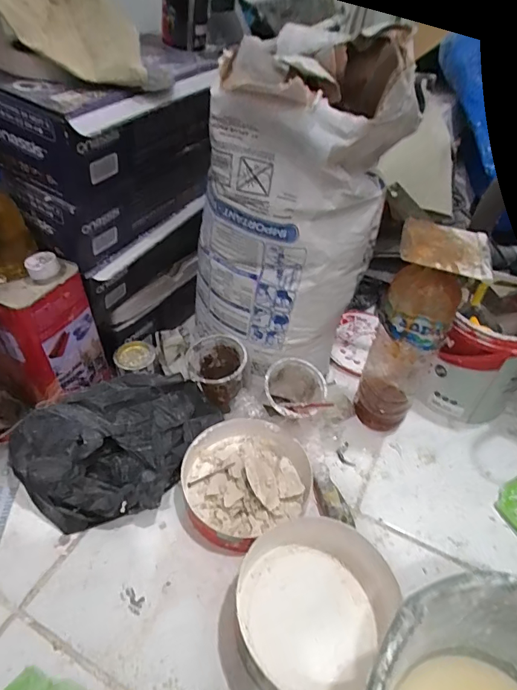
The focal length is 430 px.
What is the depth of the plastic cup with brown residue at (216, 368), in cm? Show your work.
Endpoints: (224, 334), (224, 412)
Real size ≈ 11.9 cm
Size in pixels = 412 − 334 = 78 px
Distance from the camera = focal length × real size / size in pixels = 430 × 11.9 / 78 = 65.6 cm
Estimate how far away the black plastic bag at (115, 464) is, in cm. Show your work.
Endpoints: (24, 488), (221, 413)
Real size ≈ 29.9 cm
Size in pixels = √((221 − 24)² + (488 − 413)²) = 211 px
Distance from the camera = focal length × real size / size in pixels = 430 × 29.9 / 211 = 60.9 cm
